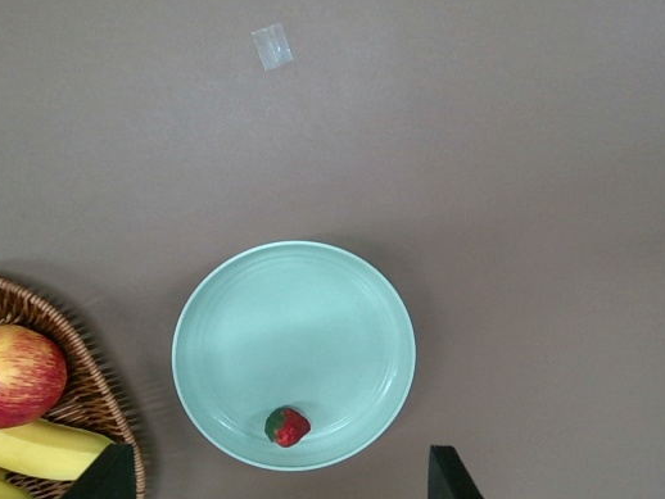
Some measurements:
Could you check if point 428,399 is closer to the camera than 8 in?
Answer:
No.
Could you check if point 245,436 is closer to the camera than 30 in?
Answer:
Yes.
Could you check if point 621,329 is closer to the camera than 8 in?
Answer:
No.
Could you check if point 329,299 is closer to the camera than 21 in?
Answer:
Yes.
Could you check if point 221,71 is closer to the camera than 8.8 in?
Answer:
No.
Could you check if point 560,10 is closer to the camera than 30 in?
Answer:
Yes.
